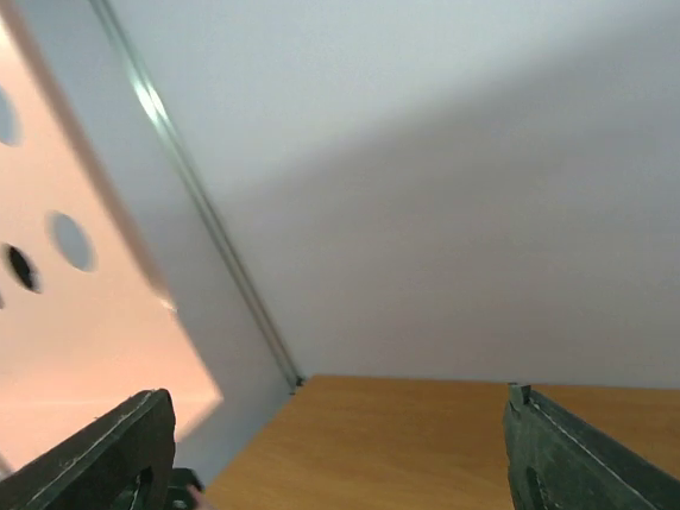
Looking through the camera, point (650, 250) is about 54.1 cm away.
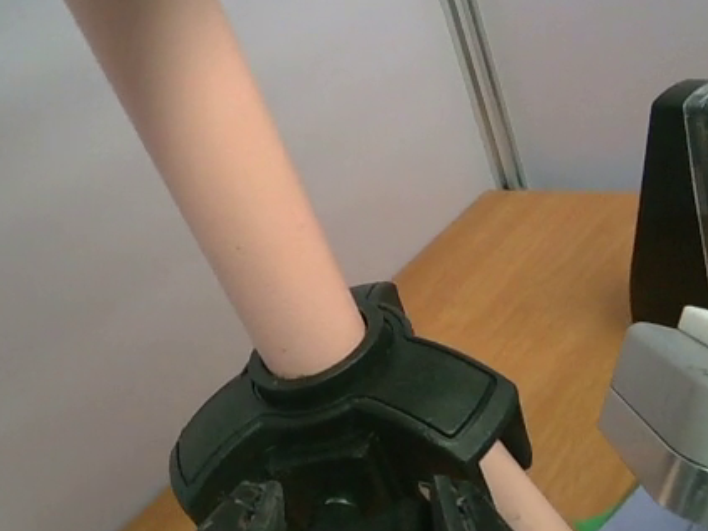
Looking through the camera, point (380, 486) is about 10.4 cm away.
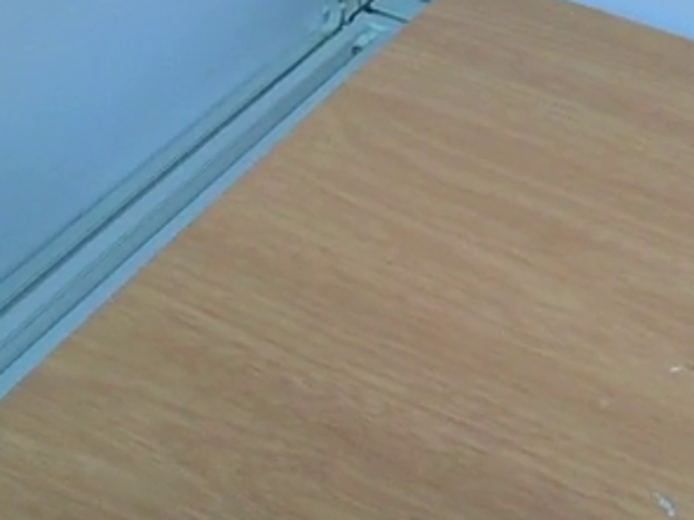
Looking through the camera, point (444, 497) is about 27.4 cm away.
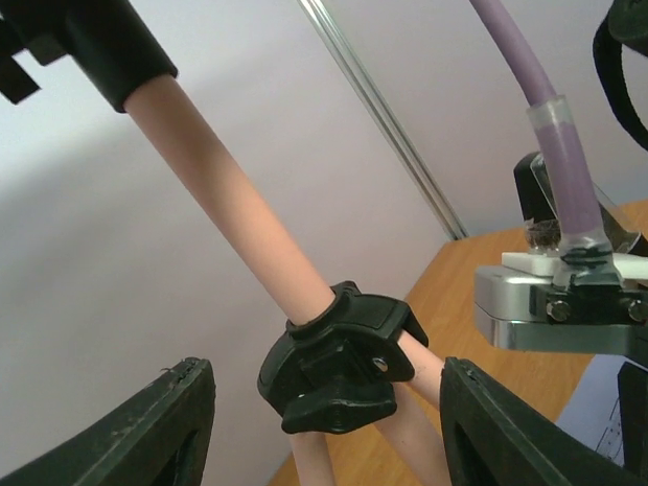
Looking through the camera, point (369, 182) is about 80.1 cm away.
